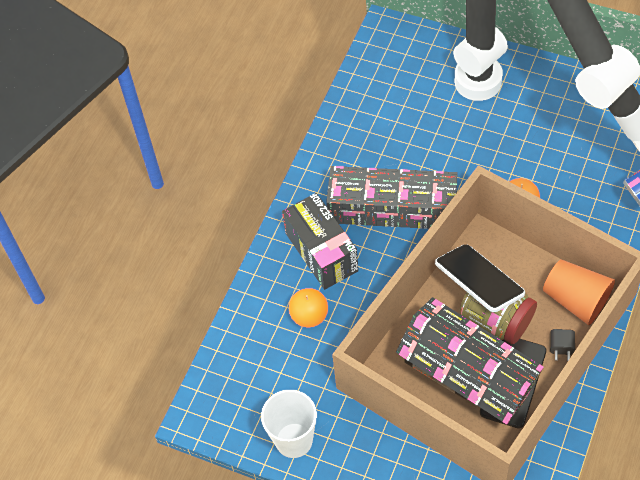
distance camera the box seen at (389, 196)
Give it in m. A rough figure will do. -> 2.0 meters
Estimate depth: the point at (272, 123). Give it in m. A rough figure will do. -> 3.0 meters
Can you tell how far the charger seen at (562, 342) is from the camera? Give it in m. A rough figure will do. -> 1.9 meters
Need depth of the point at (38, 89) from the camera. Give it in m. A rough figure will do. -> 2.5 meters
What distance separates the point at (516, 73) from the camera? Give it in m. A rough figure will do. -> 2.2 meters
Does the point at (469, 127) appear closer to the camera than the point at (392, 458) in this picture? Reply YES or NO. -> NO
